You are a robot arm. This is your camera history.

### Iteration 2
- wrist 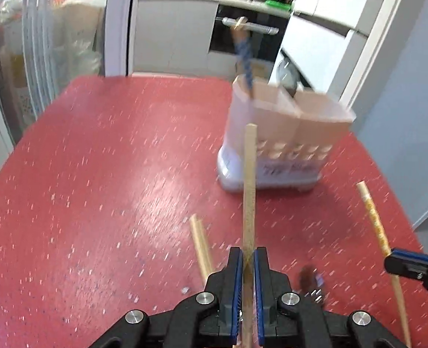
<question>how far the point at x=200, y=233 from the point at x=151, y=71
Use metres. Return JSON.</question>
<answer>{"result_m": 2.200}</answer>
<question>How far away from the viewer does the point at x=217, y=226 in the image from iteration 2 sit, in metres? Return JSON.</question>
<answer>{"result_m": 0.297}</answer>
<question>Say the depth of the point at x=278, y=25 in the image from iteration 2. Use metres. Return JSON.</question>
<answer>{"result_m": 1.660}</answer>

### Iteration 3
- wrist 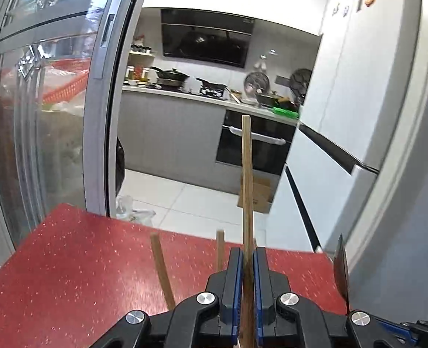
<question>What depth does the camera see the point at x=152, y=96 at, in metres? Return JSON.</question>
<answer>{"result_m": 1.908}</answer>
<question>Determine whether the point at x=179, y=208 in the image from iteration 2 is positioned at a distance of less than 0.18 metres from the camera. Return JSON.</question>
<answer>{"result": false}</answer>
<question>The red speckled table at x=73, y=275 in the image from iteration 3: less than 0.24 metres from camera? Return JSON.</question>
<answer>{"result": false}</answer>
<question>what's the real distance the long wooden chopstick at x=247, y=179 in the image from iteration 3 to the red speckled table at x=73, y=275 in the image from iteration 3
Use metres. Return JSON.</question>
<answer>{"result_m": 0.407}</answer>
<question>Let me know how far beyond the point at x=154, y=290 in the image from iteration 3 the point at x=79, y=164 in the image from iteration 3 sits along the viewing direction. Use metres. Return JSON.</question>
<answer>{"result_m": 0.265}</answer>
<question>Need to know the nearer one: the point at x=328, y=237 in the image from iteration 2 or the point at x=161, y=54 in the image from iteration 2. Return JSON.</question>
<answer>{"result": "point at x=328, y=237 in the image from iteration 2"}</answer>
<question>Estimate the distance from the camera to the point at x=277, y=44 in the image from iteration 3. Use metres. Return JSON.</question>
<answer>{"result_m": 1.979}</answer>
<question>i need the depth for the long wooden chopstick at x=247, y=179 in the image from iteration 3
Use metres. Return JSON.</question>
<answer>{"result_m": 0.144}</answer>
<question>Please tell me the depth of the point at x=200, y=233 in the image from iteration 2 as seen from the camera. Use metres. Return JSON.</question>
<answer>{"result_m": 0.286}</answer>
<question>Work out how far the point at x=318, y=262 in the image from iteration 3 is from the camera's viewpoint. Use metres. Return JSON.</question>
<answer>{"result_m": 0.509}</answer>
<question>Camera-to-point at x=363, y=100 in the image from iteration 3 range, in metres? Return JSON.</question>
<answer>{"result_m": 0.535}</answer>
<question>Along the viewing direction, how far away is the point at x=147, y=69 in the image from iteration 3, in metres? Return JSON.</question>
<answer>{"result_m": 2.188}</answer>
